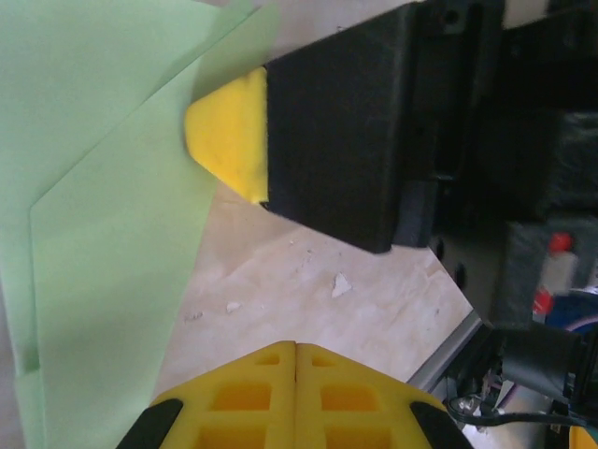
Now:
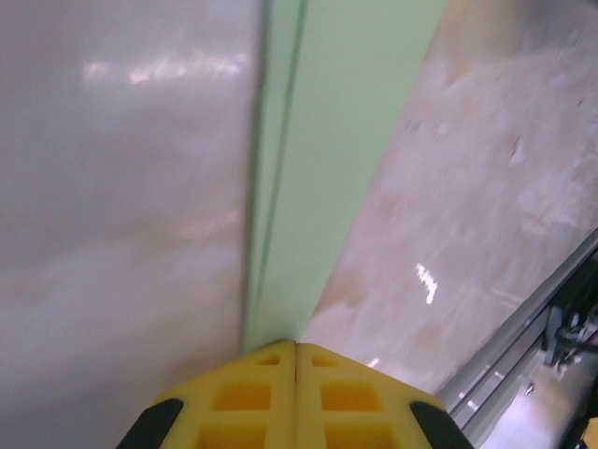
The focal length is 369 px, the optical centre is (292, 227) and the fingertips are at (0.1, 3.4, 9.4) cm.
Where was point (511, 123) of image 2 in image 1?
[321, 269]
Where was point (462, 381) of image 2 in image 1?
out of view
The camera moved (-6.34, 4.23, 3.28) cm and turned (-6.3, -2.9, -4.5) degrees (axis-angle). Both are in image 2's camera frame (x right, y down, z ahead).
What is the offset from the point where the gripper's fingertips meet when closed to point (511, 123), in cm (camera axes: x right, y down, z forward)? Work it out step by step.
Same point in image 1: (321, 269)
Lens distortion: small
Without the rotation = (321, 269) rotated by (6.3, 2.9, 4.5) degrees = (338, 231)
Shift in x = 338 - 511 = -173 px
Pixels from centre = 338 - 292 = 46 px
Depth = (focal length * move right - pixels from centre * move ahead) / shift = (369 * (-6.34) - 46 * 3.28) / (-173) = (-2339.46 - 150.88) / (-173) = -2490.34 / (-173) = 14.4 cm
Right of the camera ≈ 8.7 cm
Down from the camera ≈ -4.1 cm
Offset = (right, down, depth) - fingertips = (8.7, -4.1, 14.4) - (0.1, 3.4, 9.4) = (8.6, -7.5, 5.0) cm
Would the fingertips close on that exact spot? no
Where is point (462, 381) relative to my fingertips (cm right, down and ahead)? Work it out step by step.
Same point in image 1: out of view, so can't triangulate
Depth ≈ 18.9 cm
Right of the camera = (x - centre x) * depth / focal length = (462 - 292) * 18.9 / 369 = 8.7 cm
Down from the camera = (y - centre y) * depth / focal length = (381 - 227) * 18.9 / 369 = 7.9 cm
Offset = (right, down, depth) - fingertips = (8.7, 7.9, 18.9) - (0.1, 3.4, 9.4) = (8.6, 4.5, 9.5) cm
Would the fingertips close on that exact spot? no
